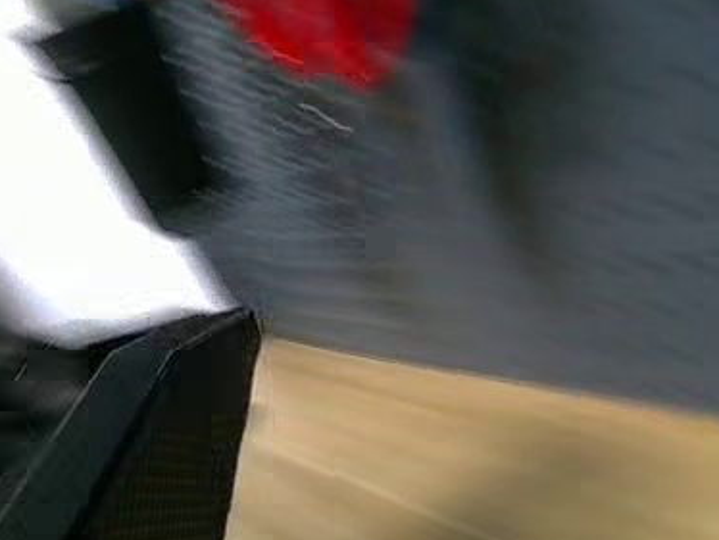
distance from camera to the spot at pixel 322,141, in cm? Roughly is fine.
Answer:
44
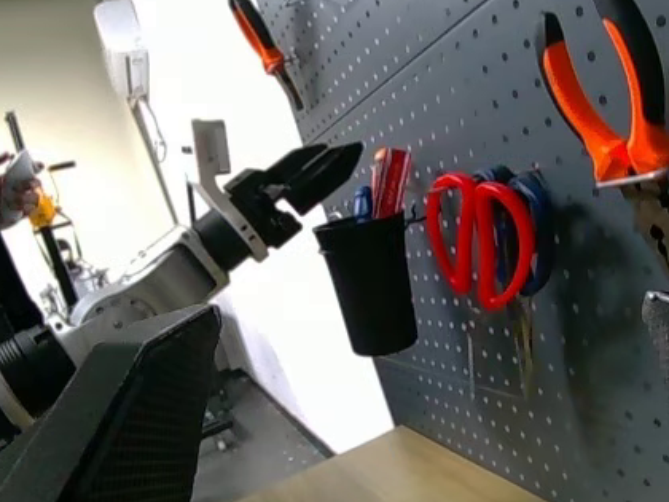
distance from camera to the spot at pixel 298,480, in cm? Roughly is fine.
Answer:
77
